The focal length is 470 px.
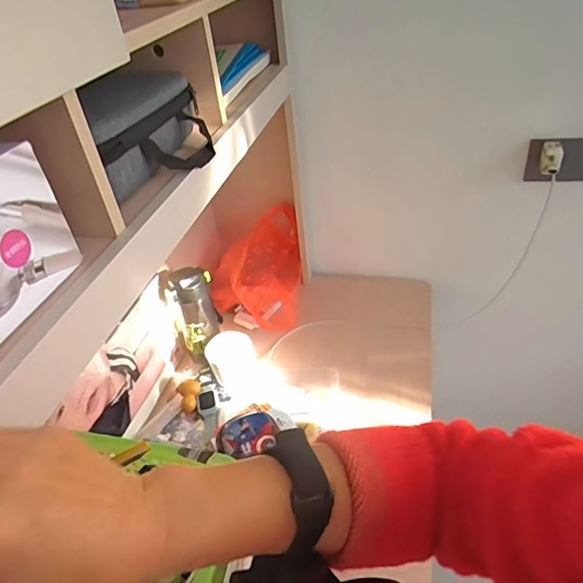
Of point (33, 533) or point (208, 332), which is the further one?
point (208, 332)

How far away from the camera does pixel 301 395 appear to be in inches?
35.23

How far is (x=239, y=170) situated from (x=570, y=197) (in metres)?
0.711

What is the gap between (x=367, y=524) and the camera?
29.0cm

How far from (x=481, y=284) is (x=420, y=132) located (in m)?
0.397

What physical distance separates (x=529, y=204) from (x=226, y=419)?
71.3 cm

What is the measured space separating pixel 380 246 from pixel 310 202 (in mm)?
247

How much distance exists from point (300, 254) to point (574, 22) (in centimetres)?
75.4

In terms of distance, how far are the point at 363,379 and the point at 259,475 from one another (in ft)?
2.118

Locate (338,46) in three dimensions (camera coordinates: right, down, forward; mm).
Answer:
(98, -517, 986)

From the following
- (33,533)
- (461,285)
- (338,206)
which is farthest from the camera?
(338,206)

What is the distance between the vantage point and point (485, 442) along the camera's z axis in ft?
1.049

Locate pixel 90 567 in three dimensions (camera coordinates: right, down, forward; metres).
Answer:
(-0.092, 0.125, 0.212)

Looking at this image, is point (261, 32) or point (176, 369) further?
point (176, 369)

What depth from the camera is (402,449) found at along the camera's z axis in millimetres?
326

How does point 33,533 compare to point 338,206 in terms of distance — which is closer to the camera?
point 33,533

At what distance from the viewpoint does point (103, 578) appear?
21.5 cm

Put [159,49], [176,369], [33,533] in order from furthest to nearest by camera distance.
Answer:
[176,369] → [159,49] → [33,533]

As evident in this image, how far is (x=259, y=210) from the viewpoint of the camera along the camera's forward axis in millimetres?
1090

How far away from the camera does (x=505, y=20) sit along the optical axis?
57.3 centimetres

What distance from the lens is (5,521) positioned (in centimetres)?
19.7

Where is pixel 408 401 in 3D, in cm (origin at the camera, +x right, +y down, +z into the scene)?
(21.5, 20.3, 86.0)

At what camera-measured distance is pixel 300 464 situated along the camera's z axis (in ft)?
0.963
